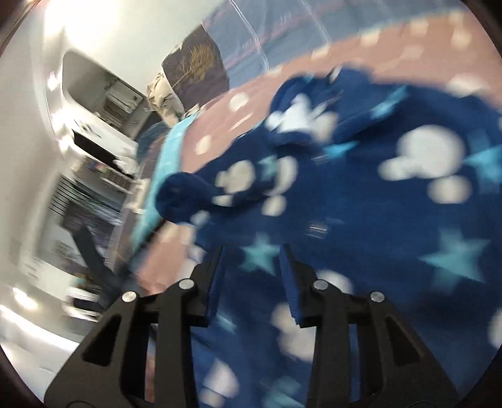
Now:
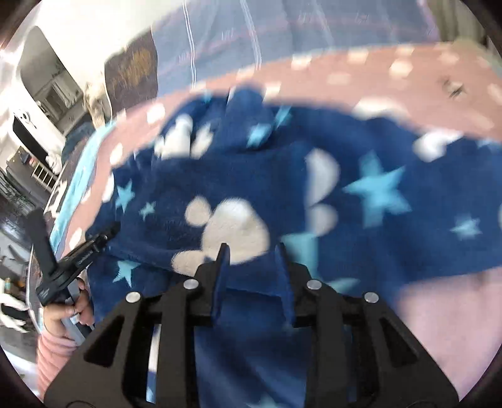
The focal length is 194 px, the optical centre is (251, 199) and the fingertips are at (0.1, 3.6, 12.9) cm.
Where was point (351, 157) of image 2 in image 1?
[463, 132]
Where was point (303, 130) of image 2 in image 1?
[414, 108]
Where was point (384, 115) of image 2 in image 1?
[474, 93]
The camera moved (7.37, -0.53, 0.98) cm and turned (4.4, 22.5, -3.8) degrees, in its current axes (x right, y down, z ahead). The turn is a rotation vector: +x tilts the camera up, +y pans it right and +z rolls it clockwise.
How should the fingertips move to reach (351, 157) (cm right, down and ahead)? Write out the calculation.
Same point in image 1: (463, 132)
Lens distortion: too large to triangulate
Estimated depth ~ 15.5 cm
Right of the camera ~ 9.1 cm
Down from the camera ~ -3.8 cm
Offset = (right, down, depth) - fingertips = (9.1, -3.8, 15.5) - (0.1, 3.6, 12.9) = (9.0, -7.4, 2.6) cm
If I closed now, would that point be between the fingertips? no
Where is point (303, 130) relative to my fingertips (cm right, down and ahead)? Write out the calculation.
Same point in image 1: (414, 108)
Lens distortion: too large to triangulate
Estimated depth ~ 19.1 cm
Right of the camera ~ 5.6 cm
Down from the camera ~ -7.3 cm
Offset = (right, down, depth) - fingertips = (5.6, -7.3, 19.1) - (0.1, 3.6, 12.9) = (5.5, -10.9, 6.2) cm
If I closed now, would that point be between the fingertips? no
